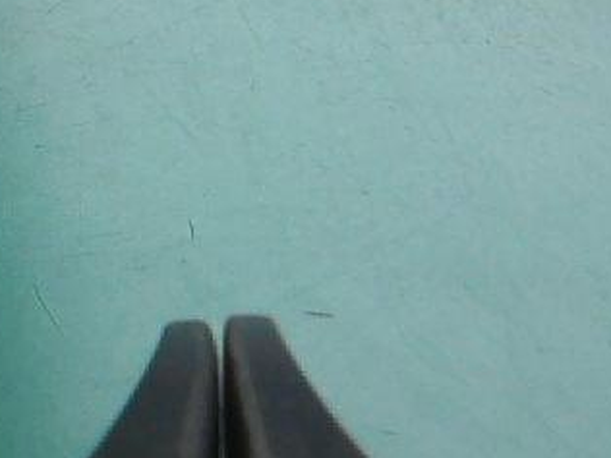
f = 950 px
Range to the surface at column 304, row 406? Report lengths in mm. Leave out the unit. 96
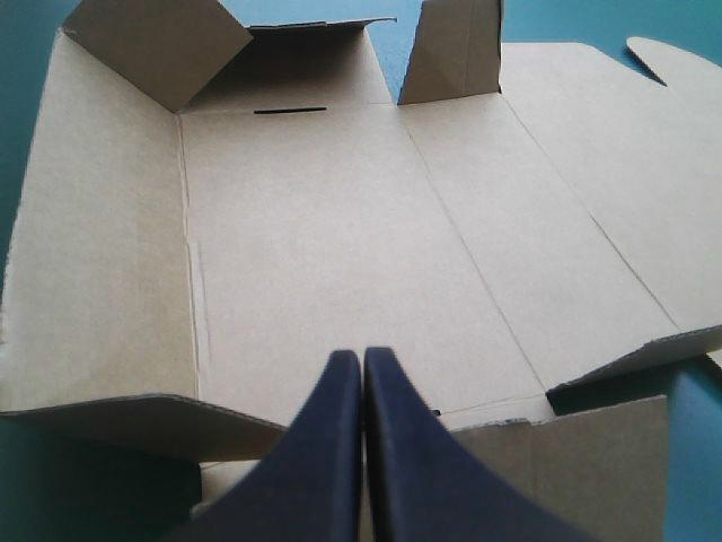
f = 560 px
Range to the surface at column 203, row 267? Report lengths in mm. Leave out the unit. 345
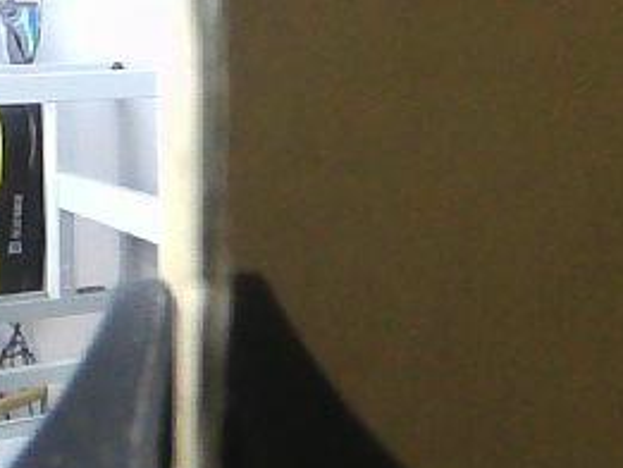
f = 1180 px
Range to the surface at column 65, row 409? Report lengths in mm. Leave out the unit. 92
